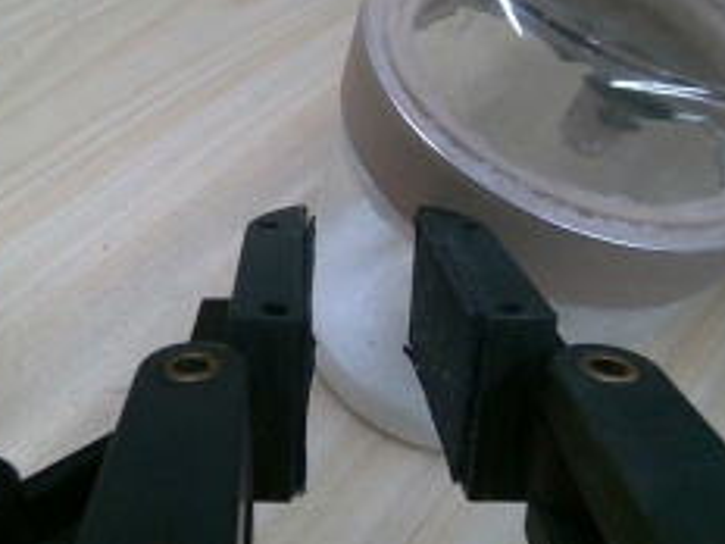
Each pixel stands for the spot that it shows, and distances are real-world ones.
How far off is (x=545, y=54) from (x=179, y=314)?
0.115 m

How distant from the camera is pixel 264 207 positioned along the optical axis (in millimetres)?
203

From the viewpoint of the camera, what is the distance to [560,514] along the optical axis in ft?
0.250

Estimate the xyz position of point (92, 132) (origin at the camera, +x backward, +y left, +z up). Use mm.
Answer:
(-206, 84, 43)

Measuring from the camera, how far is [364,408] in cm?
16.9

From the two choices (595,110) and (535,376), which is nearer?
(535,376)

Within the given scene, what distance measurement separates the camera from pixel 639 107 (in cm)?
10.4

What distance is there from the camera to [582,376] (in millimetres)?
75

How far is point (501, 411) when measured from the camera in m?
0.083

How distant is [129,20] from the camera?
9.29 inches

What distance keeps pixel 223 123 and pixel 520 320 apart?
161 mm

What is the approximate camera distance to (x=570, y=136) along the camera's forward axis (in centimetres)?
11.0

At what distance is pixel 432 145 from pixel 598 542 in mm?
58

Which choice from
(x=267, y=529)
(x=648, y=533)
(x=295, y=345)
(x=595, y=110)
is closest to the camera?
(x=648, y=533)

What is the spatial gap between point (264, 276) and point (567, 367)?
0.040 meters

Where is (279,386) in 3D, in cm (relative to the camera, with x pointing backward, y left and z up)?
(-8.2, 1.0, -1.4)

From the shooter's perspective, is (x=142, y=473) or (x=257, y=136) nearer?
(x=142, y=473)
